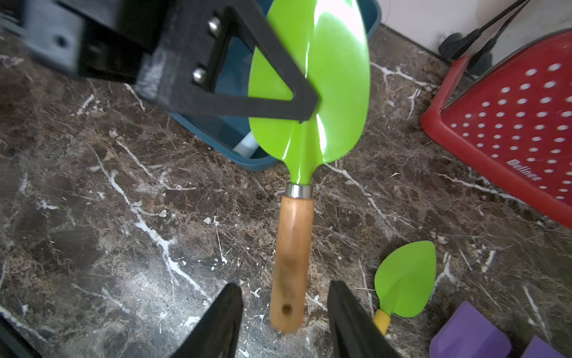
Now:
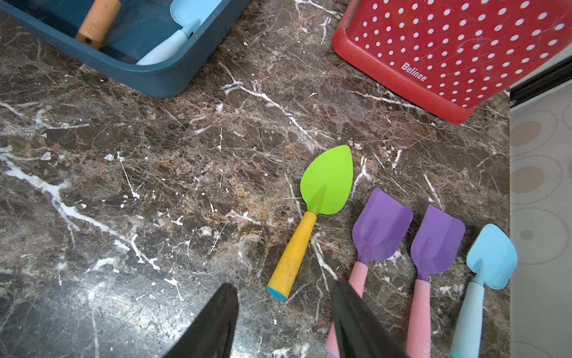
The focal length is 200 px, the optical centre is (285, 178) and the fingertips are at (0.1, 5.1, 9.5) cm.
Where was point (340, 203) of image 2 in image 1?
[418, 307]
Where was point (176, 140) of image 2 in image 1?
[261, 211]
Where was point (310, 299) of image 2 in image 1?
out of view
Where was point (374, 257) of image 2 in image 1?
out of view
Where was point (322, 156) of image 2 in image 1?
[402, 249]
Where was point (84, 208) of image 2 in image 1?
[184, 265]
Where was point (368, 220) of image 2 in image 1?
[448, 336]
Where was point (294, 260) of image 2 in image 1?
out of view
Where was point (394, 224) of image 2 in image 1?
[482, 349]
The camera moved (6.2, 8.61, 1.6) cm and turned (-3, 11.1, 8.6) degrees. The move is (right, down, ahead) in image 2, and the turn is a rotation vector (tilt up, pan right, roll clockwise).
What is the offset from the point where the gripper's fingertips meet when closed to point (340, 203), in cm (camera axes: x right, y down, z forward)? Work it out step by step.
Match in image 1: (418, 307)
Lens distortion: small, but non-square pixels can throw off triangulation
Estimated depth: about 28.7 cm
Right of the camera: about 8.0 cm
Down from the camera: about 3.4 cm
From the fingertips = (right, down, depth) - fingertips = (8.0, 3.4, 28.7) - (0.1, 5.1, 9.5) = (7.9, -1.7, 19.2) cm
Is that point where the fingertips would close? no
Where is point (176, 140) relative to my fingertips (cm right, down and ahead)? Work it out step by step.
Match in image 1: (261, 211)
Lens distortion: small, but non-square pixels can throw off triangulation
Estimated depth: about 26.9 cm
Right of the camera: about -14.7 cm
Down from the camera: about -4.7 cm
From the fingertips = (right, down, depth) - fingertips = (-14.7, -4.7, 26.9) - (0.1, 5.1, 9.5) = (-14.8, -9.8, 17.4) cm
Is that point where the fingertips would close? no
